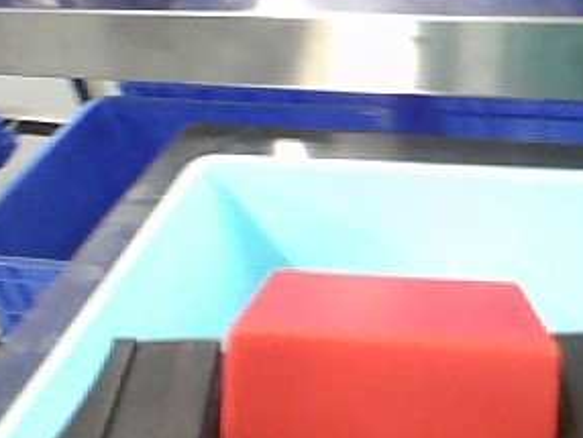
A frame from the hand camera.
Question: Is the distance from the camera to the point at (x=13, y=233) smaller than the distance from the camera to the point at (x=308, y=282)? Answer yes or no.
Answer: no

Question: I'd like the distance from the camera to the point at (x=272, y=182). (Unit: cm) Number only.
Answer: 54.3

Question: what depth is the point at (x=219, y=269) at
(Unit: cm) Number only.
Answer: 55.7

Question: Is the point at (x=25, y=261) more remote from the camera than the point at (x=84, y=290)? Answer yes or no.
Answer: yes

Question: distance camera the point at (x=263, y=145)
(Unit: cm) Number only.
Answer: 73.6

